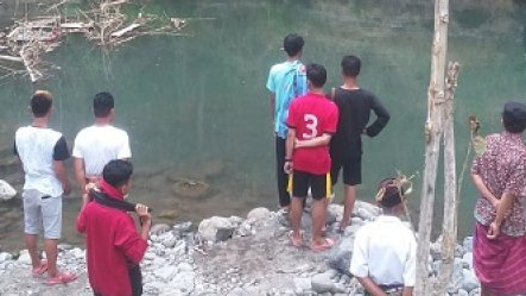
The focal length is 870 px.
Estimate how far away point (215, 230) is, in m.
7.80
